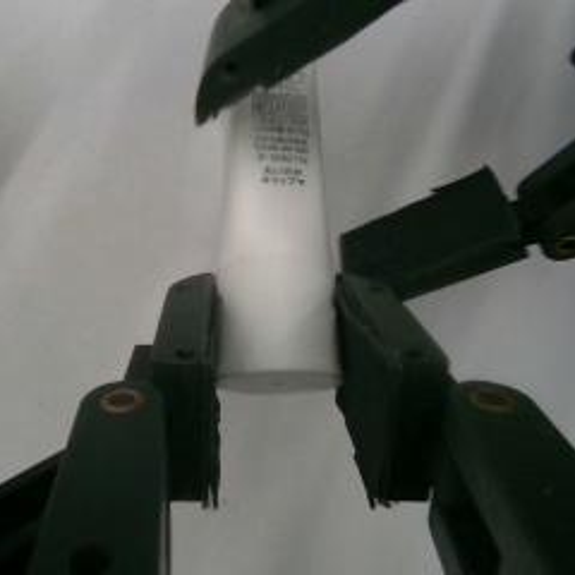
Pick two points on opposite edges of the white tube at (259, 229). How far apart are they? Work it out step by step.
True size ≈ 1.7 cm
Edges: (220, 230), (323, 228)
Apparent size = √((323 − 220)² + (230 − 228)²) = 103 px
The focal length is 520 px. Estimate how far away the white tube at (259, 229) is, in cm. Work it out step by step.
Distance from the camera = focal length × true size ÷ apparent size = 520 × 1.7 ÷ 103 = 8.6 cm
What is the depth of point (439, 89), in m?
0.197
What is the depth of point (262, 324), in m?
0.081
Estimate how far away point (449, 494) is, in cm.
6.8
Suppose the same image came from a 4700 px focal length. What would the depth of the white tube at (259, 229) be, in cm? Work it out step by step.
Distance from the camera = focal length × true size ÷ apparent size = 4700 × 1.7 ÷ 103 = 77.6 cm
